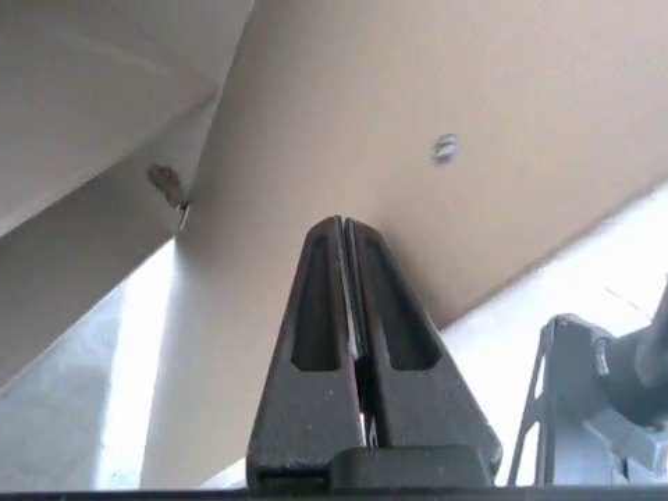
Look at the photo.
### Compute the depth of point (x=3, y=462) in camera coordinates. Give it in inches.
Close to 20.9 inches.

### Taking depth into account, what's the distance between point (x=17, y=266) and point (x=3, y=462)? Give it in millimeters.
Roughly 243 millimeters in a straight line.

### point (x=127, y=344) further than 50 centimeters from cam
yep

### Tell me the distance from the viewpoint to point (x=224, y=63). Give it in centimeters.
Looks like 44.0 centimeters.

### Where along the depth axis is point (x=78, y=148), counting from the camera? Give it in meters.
I'd estimate 0.351 meters.

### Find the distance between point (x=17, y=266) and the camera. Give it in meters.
Roughly 0.533 meters.

